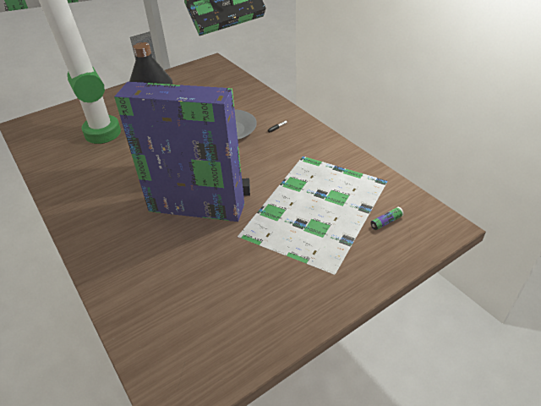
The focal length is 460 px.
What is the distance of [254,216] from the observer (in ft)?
3.16

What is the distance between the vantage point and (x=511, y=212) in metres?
1.25

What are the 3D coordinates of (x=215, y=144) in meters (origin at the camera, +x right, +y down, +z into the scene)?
(-0.097, -0.105, 0.826)

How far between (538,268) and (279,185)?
1115 mm

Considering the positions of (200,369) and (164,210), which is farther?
(164,210)

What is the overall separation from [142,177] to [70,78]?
0.37 m

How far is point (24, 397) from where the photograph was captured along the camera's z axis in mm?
1339

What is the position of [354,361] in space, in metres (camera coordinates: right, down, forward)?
(0.252, 0.474, 1.382)

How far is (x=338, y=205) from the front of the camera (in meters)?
0.98

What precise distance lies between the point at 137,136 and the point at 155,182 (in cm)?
10.9

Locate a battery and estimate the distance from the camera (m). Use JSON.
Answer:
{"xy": [386, 218], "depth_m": 0.915}

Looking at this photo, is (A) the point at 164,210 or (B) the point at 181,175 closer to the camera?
(B) the point at 181,175

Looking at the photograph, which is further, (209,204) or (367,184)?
(367,184)

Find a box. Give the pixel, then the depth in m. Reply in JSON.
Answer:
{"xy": [184, 148], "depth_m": 0.847}

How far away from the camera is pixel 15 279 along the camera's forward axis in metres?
1.67

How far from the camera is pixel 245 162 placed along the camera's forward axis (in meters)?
1.10

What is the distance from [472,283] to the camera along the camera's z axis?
1.49m

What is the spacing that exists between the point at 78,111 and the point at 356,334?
3.490 ft

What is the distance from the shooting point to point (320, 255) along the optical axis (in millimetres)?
876
